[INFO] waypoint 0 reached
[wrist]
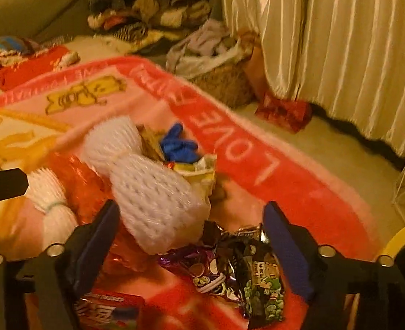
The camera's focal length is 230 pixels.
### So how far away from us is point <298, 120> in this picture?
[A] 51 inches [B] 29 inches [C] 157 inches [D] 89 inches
[A] 51 inches

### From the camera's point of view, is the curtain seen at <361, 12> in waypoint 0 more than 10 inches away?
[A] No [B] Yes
[B] Yes

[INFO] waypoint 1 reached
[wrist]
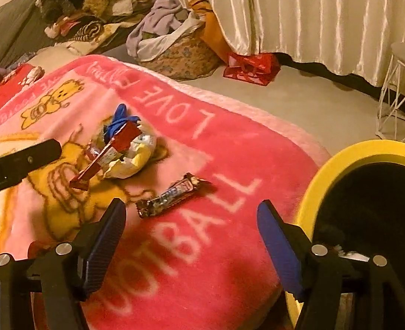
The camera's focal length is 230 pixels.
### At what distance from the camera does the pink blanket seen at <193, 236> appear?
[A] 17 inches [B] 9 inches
[B] 9 inches

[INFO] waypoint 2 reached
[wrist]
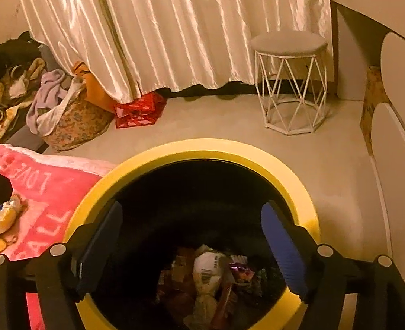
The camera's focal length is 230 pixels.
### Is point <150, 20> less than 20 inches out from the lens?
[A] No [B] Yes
[A] No

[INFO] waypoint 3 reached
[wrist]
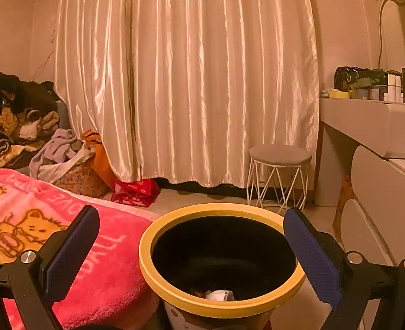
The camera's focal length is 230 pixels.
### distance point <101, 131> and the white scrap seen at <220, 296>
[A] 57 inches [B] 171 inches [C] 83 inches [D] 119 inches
[A] 57 inches

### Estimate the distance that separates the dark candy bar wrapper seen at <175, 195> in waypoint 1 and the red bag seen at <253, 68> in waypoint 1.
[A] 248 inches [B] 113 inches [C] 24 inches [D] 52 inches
[D] 52 inches

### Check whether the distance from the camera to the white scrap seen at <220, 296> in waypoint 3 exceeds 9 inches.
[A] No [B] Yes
[B] Yes

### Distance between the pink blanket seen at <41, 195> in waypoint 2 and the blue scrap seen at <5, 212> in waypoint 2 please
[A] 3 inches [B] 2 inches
[A] 3 inches

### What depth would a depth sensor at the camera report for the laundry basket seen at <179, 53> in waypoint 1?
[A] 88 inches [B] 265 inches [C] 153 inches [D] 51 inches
[D] 51 inches

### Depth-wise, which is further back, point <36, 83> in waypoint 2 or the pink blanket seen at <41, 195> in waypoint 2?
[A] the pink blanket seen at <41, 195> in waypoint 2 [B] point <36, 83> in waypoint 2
[B] point <36, 83> in waypoint 2

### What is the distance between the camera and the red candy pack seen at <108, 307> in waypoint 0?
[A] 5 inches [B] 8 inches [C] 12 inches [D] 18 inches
[A] 5 inches

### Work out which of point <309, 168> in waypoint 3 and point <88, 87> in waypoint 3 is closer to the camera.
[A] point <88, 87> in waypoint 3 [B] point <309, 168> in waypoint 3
[B] point <309, 168> in waypoint 3

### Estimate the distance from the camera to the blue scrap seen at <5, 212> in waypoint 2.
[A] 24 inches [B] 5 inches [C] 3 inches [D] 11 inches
[D] 11 inches

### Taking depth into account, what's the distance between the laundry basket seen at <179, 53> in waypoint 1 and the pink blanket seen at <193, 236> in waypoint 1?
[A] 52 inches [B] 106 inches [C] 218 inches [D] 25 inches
[A] 52 inches

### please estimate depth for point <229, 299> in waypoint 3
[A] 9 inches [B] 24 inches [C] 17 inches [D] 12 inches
[C] 17 inches

